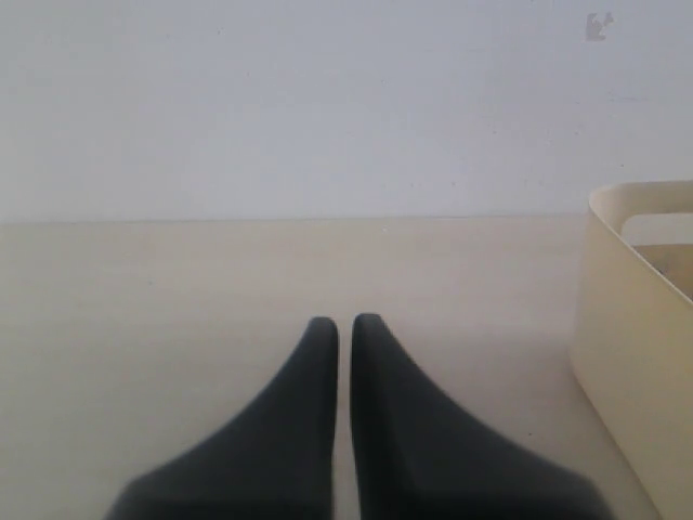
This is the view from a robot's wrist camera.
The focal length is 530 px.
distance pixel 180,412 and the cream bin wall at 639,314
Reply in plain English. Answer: approx 311mm
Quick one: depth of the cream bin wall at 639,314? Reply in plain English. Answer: I'd estimate 300mm.
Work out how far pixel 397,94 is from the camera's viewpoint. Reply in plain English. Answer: 625mm, roughly.
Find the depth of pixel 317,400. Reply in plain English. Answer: Maybe 81mm.
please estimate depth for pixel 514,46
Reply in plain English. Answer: It's about 595mm away.
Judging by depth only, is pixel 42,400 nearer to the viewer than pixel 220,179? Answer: Yes.
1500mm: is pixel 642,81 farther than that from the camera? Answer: No.
